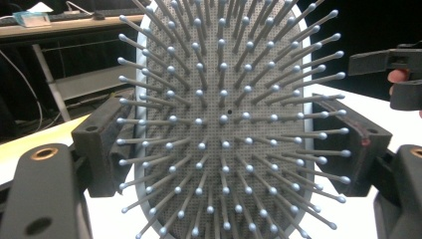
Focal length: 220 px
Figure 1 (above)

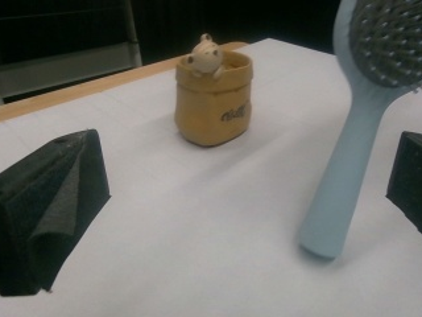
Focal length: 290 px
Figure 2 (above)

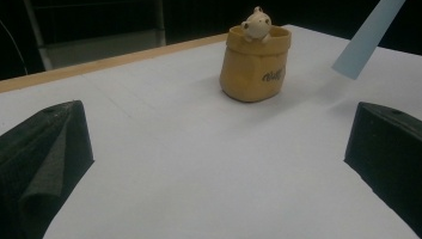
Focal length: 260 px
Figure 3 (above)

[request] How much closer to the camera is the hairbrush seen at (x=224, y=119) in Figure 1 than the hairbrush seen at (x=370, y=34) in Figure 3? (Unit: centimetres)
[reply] 20.4 cm
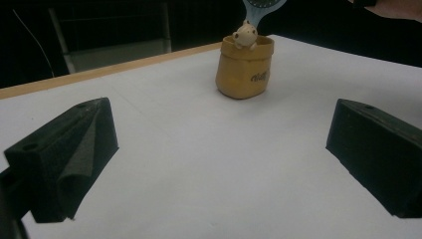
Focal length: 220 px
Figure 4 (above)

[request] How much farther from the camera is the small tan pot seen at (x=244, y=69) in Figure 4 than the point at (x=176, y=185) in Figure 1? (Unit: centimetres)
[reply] 20.9 cm
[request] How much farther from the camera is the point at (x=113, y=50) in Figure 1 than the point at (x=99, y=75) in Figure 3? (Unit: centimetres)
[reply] 126.2 cm
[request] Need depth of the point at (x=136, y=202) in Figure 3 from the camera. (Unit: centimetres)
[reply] roughly 18.8 cm
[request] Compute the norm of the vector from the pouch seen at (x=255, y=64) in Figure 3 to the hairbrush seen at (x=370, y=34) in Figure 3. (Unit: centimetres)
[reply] roughly 13.0 cm
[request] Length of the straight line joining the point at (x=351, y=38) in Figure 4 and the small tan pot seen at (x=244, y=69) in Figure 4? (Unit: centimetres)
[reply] roughly 50.8 cm
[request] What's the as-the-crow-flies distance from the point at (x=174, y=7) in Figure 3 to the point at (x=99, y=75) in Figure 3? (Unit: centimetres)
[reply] roughly 161.9 cm
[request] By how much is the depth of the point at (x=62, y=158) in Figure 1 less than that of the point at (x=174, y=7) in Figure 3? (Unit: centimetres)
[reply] 176.7 cm
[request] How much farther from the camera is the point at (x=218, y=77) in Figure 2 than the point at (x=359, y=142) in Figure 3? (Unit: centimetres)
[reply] 17.0 cm
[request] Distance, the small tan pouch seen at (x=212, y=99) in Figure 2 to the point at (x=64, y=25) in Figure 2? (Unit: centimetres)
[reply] roughly 161.9 cm
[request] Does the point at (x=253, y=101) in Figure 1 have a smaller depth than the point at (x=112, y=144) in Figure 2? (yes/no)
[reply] yes
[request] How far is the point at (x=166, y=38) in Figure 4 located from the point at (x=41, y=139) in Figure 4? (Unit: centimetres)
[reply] roughly 189.8 cm
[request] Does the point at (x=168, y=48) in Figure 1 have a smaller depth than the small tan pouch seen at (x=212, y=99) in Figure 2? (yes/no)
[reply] yes
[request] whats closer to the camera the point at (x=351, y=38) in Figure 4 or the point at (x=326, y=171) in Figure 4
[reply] the point at (x=326, y=171) in Figure 4
